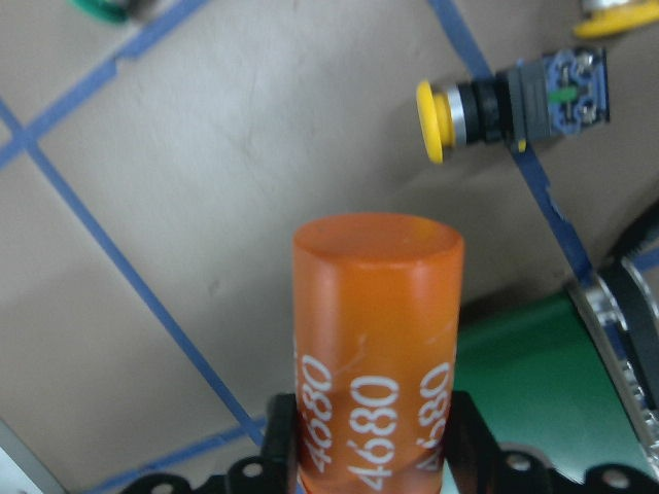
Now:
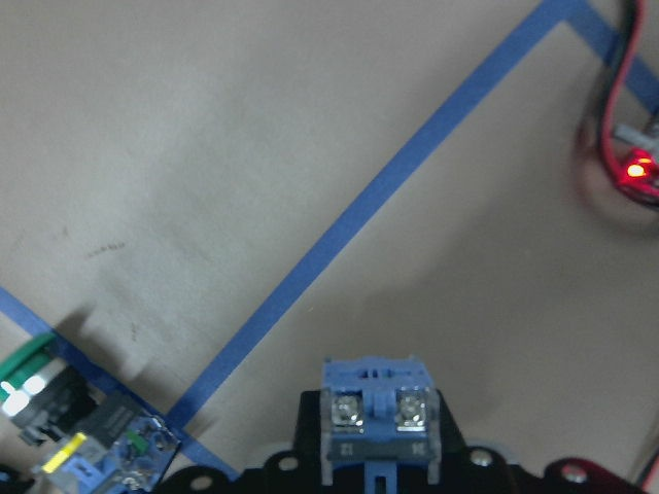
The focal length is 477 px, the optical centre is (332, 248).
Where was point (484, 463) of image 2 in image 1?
on the gripper
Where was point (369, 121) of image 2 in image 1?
out of view
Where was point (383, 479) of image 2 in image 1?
on the gripper
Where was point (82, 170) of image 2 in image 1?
out of view
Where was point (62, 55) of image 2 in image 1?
out of view
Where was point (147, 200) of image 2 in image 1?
out of view
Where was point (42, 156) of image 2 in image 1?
out of view
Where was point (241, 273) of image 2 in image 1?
out of view
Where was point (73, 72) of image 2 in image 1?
out of view
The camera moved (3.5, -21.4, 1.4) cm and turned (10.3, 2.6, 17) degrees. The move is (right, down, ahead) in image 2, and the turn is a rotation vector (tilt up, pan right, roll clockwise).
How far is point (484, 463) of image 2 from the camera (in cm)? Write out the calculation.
Match in image 1: it moves with the camera, so can't triangulate
Depth ≈ 10.9 cm
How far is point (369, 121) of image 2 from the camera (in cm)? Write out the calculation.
Match in image 1: out of view, so can't triangulate
Depth ≈ 18.8 cm
